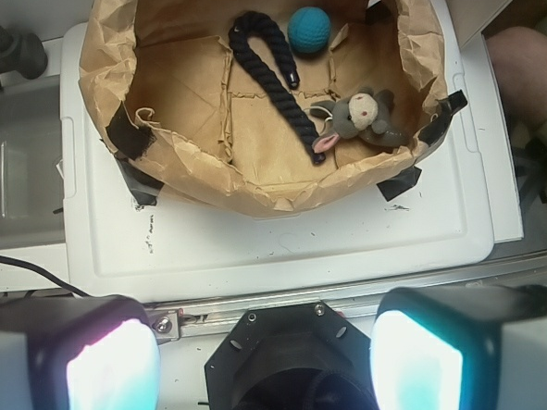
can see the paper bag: Yes
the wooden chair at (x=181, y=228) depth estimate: Not in this picture
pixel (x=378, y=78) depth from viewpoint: 306 millimetres
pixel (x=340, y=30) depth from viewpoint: 304 millimetres
